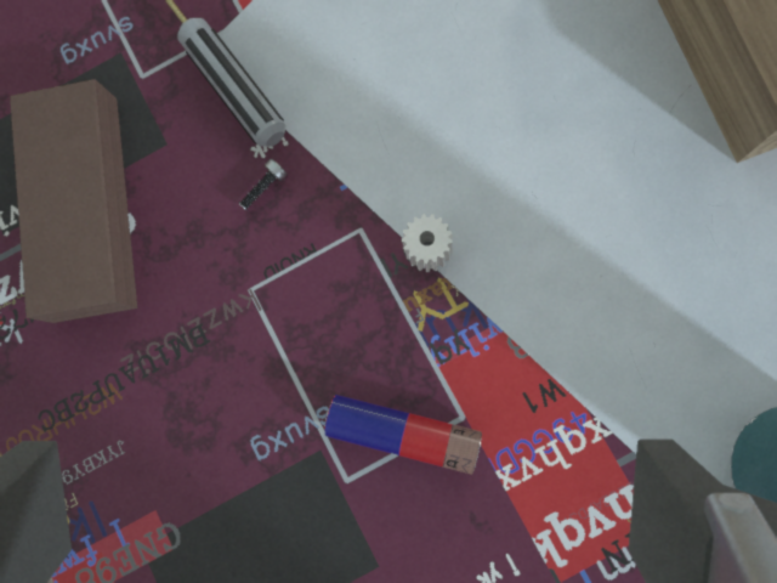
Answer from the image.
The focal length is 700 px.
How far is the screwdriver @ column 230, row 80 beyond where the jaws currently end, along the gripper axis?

0.218 m.

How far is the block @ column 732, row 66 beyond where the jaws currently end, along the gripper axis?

0.184 m.

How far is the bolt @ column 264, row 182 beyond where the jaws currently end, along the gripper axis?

0.207 m.

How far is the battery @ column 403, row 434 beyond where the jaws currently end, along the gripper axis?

0.149 m.

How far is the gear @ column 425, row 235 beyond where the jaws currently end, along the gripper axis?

0.185 m.

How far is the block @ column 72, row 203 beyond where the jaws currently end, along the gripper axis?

0.194 m.

